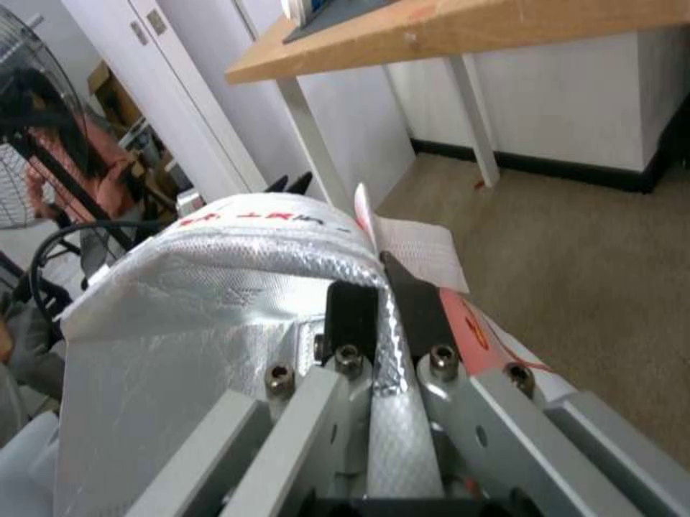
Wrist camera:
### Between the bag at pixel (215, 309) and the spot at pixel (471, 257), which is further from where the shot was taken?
It would be the spot at pixel (471, 257).

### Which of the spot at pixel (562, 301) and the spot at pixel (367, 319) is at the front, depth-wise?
The spot at pixel (367, 319), it seems.

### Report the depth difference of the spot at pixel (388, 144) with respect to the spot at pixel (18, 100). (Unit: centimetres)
53.9 cm, approximately.

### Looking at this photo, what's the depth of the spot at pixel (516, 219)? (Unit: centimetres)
That's 108.1 cm.

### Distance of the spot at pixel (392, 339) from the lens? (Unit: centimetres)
10.5 cm or so.

